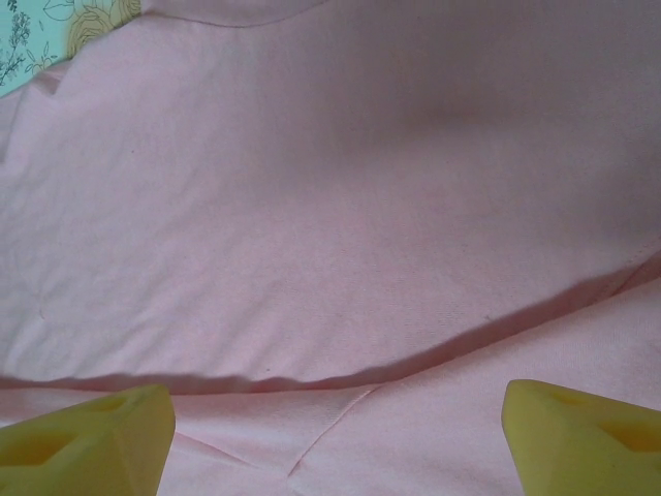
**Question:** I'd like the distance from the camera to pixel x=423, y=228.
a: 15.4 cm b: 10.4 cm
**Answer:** a

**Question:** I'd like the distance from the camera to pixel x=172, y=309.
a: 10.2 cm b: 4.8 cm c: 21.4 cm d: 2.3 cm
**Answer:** c

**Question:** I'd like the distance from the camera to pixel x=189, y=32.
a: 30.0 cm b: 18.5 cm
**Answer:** b

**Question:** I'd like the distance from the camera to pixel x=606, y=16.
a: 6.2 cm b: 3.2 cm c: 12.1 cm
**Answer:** c

